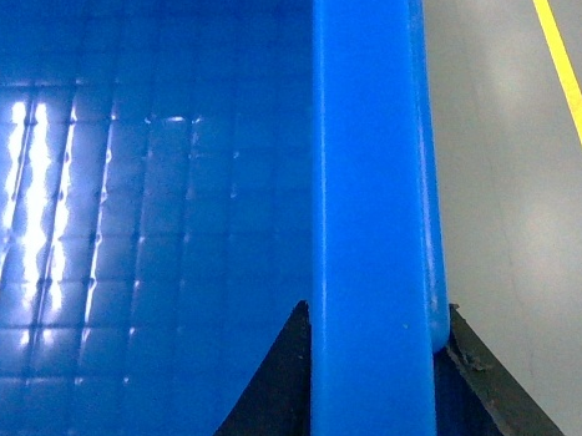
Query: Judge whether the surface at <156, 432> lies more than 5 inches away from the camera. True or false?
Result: true
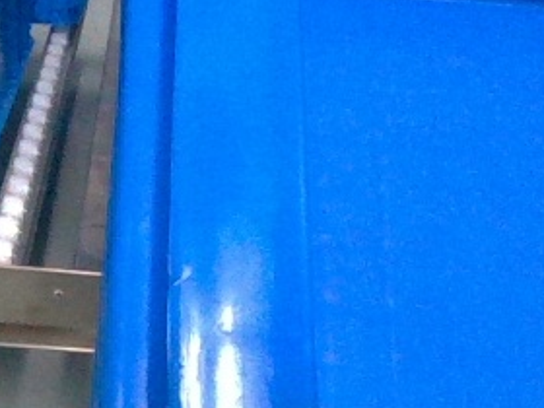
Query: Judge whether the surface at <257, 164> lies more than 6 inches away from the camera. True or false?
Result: false
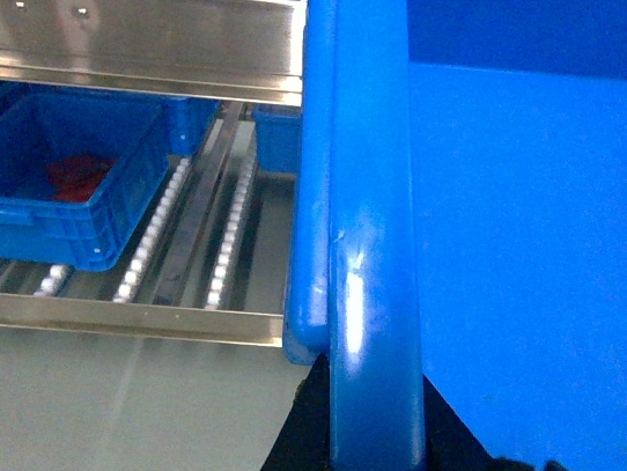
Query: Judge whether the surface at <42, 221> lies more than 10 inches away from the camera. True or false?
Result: true
